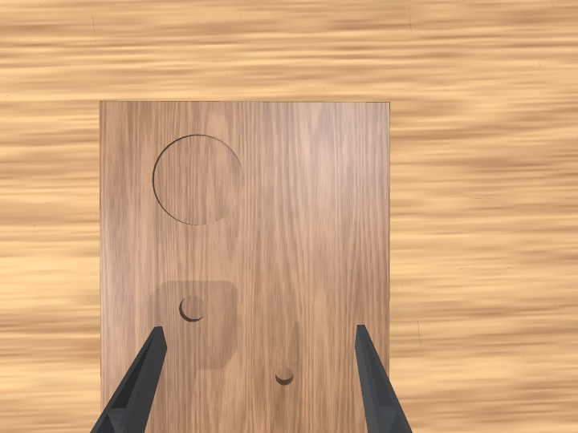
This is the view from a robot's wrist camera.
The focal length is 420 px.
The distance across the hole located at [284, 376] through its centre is 1 cm.
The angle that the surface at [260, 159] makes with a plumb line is 90°.
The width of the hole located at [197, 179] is 5 cm.
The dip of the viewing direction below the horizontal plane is 89°.
